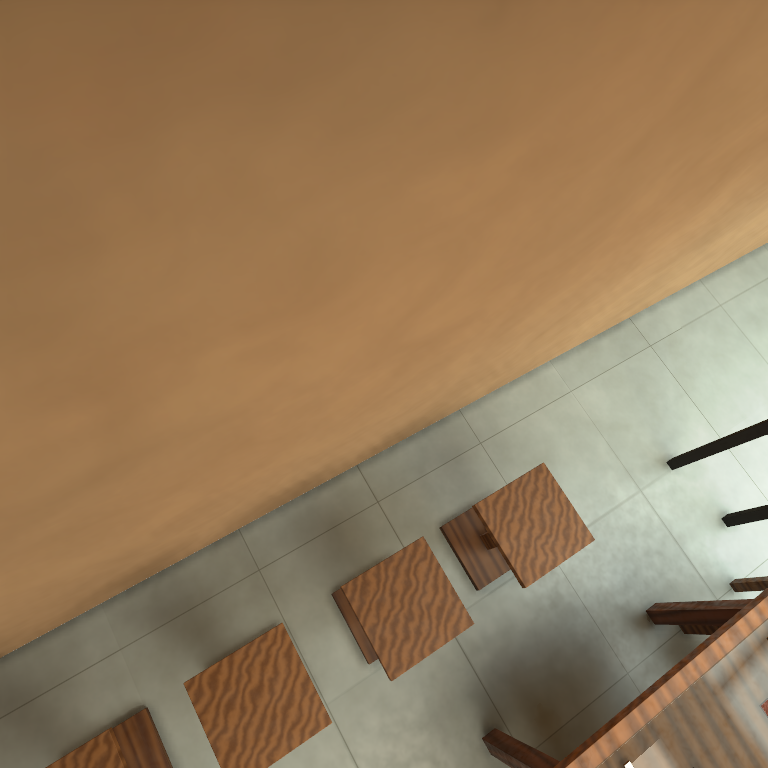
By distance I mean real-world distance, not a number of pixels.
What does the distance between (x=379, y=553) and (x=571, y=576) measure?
911mm

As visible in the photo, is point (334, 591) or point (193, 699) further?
point (334, 591)

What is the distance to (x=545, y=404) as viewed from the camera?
302.6 centimetres

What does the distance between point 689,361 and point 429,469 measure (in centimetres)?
166.6

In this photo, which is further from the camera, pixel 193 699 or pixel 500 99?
pixel 193 699

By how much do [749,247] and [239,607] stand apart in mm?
3427

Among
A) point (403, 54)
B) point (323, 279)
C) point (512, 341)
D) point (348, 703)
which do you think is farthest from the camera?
point (348, 703)

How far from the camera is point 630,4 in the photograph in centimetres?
72.7

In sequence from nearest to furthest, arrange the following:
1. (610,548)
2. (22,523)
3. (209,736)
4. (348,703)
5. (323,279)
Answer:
1. (323,279)
2. (22,523)
3. (209,736)
4. (348,703)
5. (610,548)

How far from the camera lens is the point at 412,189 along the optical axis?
83.6 centimetres

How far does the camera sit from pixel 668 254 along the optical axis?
2.296 metres

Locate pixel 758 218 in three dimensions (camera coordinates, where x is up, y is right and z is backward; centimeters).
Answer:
(76.7, 173.5, -269.8)

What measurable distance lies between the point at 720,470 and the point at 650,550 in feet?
2.071

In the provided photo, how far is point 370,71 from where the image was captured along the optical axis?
1.942ft

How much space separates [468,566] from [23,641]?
1793mm

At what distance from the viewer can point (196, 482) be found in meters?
1.561

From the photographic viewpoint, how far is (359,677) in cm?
241.1

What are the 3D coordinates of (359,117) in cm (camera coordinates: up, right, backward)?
(29.4, -2.7, -64.3)

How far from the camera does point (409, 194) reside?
84.4 cm

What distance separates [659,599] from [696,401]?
3.611 ft

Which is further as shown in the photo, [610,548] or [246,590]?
[610,548]

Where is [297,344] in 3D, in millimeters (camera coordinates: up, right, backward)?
(75, -164, -1107)

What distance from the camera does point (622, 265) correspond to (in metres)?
2.024
